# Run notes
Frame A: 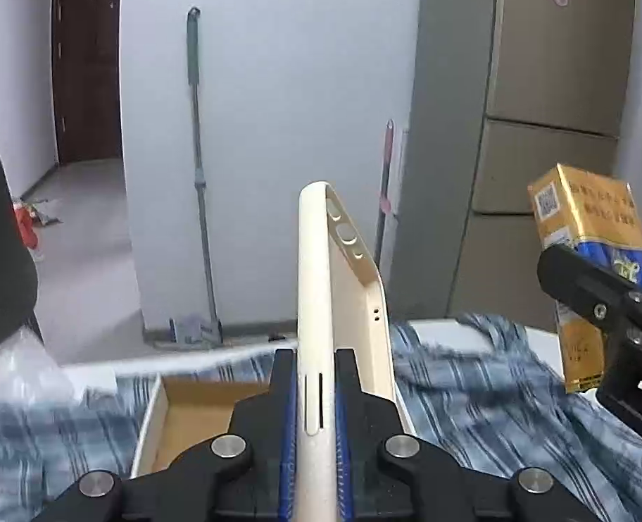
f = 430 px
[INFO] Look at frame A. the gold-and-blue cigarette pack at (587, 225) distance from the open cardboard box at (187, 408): 39.3 centimeters
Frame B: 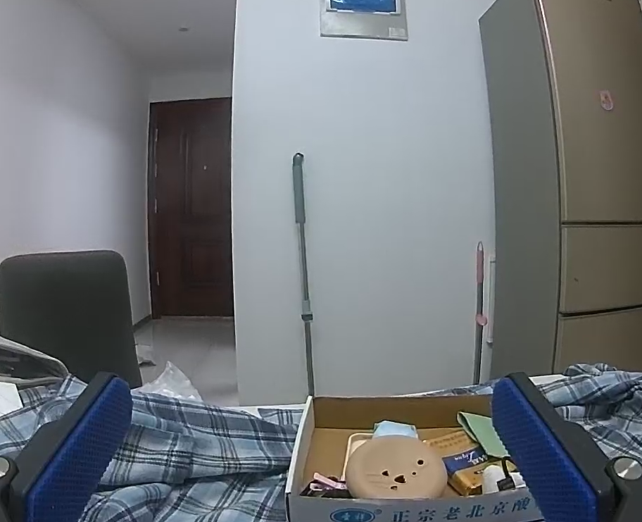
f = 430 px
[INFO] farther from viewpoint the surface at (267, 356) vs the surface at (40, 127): the surface at (40, 127)
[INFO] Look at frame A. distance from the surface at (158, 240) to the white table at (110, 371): 101.4 centimeters
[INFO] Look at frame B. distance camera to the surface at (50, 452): 7.4 centimeters
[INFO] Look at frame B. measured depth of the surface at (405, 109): 145.2 centimeters
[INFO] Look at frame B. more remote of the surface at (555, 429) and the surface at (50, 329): the surface at (50, 329)
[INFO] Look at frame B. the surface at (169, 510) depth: 29.0 centimeters
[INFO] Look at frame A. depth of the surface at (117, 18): 302.1 centimeters
